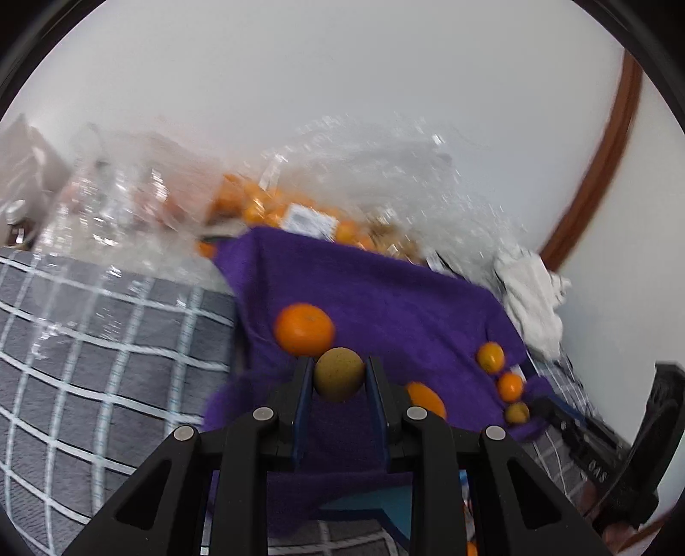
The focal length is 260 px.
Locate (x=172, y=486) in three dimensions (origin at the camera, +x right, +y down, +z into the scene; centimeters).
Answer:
(-4.2, 4.7, 4.3)

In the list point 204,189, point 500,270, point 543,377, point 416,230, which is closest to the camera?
point 204,189

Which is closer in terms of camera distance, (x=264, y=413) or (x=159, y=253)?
(x=264, y=413)

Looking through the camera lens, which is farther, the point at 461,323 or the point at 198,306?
the point at 461,323

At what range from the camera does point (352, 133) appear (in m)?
0.29

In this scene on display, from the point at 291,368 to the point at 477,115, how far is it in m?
0.46

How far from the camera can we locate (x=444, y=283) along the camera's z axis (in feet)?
1.01

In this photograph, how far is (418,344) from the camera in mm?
245

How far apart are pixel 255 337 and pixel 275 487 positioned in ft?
0.31

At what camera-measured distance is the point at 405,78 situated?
0.27 metres

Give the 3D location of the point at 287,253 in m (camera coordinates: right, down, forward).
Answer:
(-0.046, -0.039, 0.232)

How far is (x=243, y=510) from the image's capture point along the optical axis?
4.1 centimetres

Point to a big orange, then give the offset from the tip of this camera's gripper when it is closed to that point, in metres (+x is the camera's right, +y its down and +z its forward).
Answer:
(304, 329), offset (-0.022, -0.014, 0.041)

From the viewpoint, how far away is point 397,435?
0.234 ft

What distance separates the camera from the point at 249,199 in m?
0.28

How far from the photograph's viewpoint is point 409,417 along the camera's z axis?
0.245 feet

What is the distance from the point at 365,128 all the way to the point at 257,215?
17.7 centimetres

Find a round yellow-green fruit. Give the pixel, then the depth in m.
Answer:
(340,378), 0.107 m

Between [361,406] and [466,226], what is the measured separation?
348 millimetres

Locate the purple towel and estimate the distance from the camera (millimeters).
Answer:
[385,299], 276 millimeters
